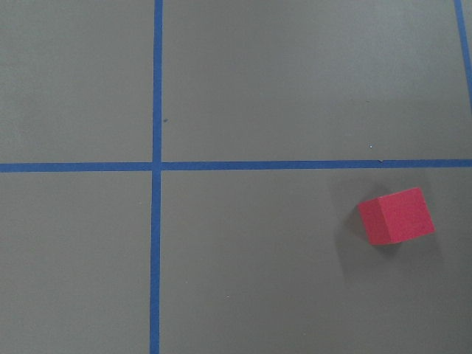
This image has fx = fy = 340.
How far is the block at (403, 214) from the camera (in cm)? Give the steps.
Actual size ≈ 6.9 cm
Edges: (364, 227), (427, 208)
Size in pixels = √((427 - 364)² + (227 - 208)²) = 66 px
Depth = focal length × actual size / size in pixels = 340 × 6.9 / 66 = 35.5 cm
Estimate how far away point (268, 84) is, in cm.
42.3
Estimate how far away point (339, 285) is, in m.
0.387
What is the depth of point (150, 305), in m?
0.368
